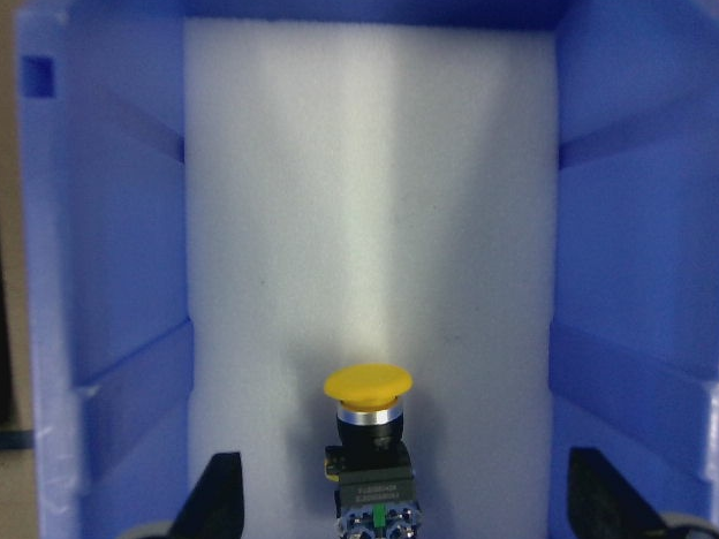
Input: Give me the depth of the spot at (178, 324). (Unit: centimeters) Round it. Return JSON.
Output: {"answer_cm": 23}
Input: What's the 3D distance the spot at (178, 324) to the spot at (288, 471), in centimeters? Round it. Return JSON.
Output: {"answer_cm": 9}
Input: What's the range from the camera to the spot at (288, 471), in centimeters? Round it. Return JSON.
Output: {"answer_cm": 26}
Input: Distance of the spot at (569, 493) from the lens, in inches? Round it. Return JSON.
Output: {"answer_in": 6}
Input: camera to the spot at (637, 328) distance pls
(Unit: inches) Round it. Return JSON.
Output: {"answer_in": 8}
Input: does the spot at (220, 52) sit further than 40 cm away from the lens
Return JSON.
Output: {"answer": false}
